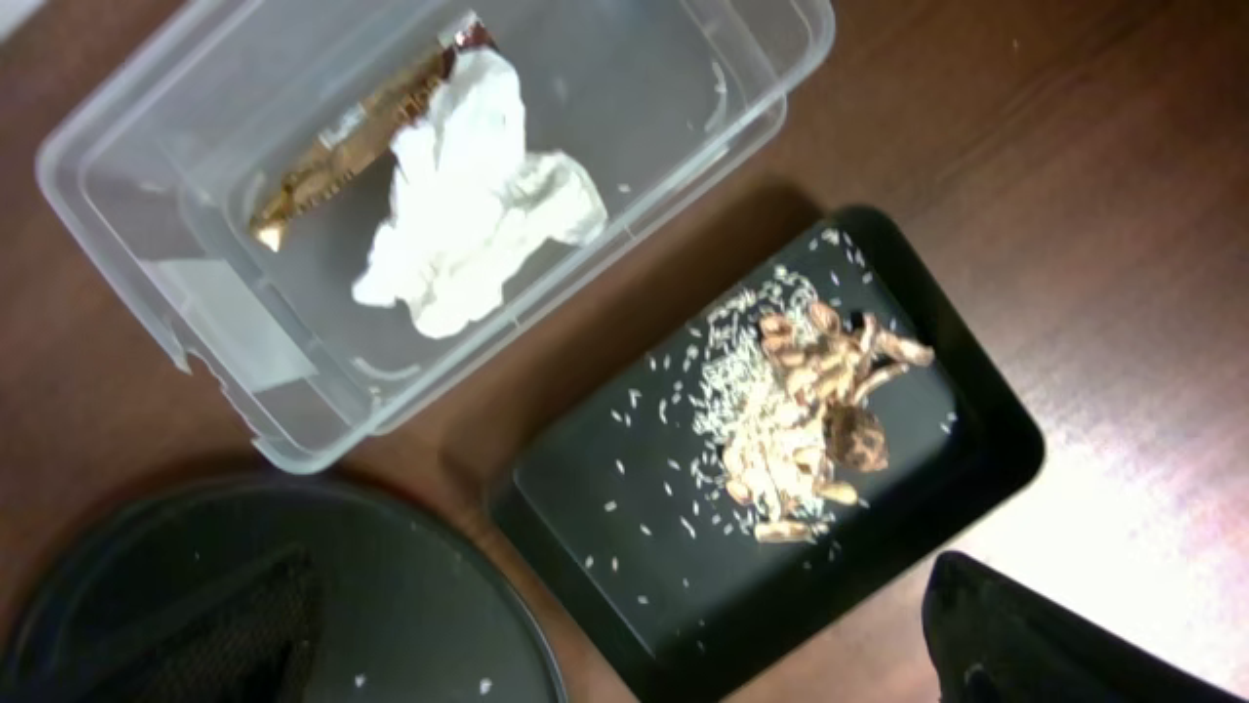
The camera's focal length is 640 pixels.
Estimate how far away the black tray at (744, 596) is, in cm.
37.6
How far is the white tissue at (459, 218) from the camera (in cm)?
32.2
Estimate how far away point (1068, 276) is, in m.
0.37
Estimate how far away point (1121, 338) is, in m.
0.37
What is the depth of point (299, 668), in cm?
9.0
